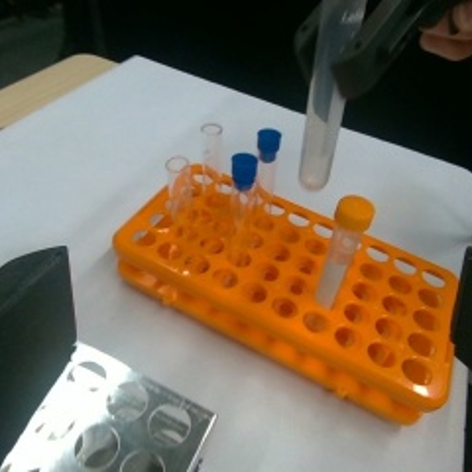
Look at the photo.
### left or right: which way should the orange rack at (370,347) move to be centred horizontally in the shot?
left

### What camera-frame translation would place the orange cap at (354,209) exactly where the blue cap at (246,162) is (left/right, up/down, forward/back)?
left by 5.9 cm / up by 2.9 cm / forward by 1.9 cm

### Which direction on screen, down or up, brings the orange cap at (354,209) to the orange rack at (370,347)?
down

